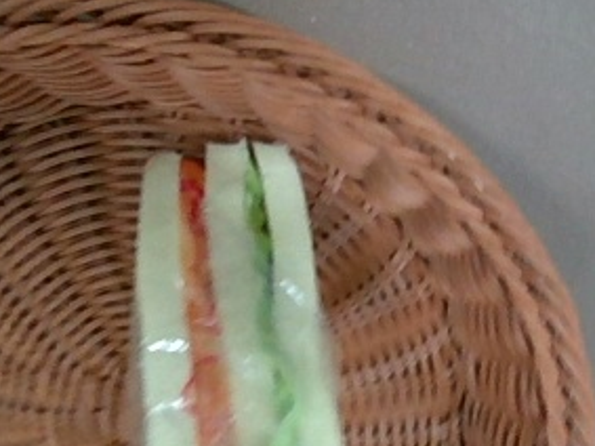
<question>From where this photo was taken, how far away is the wrapped wedge sandwich located at <234, 402> (inches)?</question>
<answer>That's 7.6 inches.</answer>
<question>So how far away from us is point <472, 373> in this picture (inches)?</question>
<answer>10.5 inches from the camera.</answer>
<question>Distance, point <282, 85> to the wrapped wedge sandwich located at <234, 402> (inches)?</question>
<answer>About 3.3 inches apart.</answer>
<question>Depth reading at point <322, 3> (inches)?</question>
<answer>Estimated at 10.4 inches.</answer>
<question>Camera distance of point <175, 30> (inches)?</question>
<answer>About 8.6 inches.</answer>
<question>How far does point <495, 156> lie from the point of view of this shot (inches)?</question>
<answer>Its depth is about 10.6 inches.</answer>
